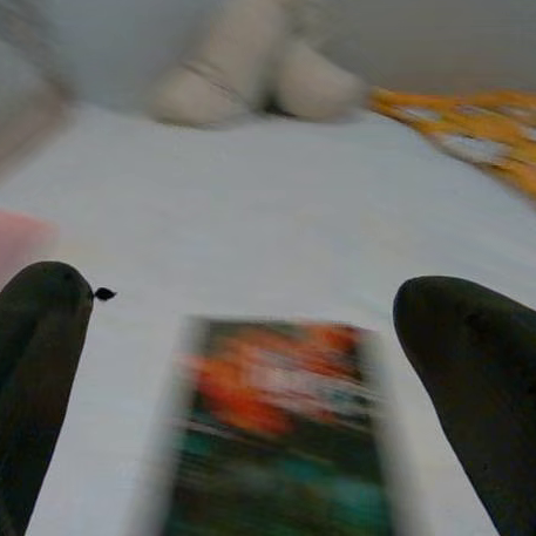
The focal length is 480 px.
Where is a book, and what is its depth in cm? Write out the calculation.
Location: (278, 450)
Edge pixels: (178, 428), (374, 428)
Apparent span = 374 - 178 = 196 px
Actual span: about 13.2 cm
Depth = focal length * actual span / apparent span = 480 * 13.2 / 196 = 32.3 cm
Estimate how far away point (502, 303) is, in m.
0.078
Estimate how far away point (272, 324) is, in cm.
41.8
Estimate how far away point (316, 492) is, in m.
0.277
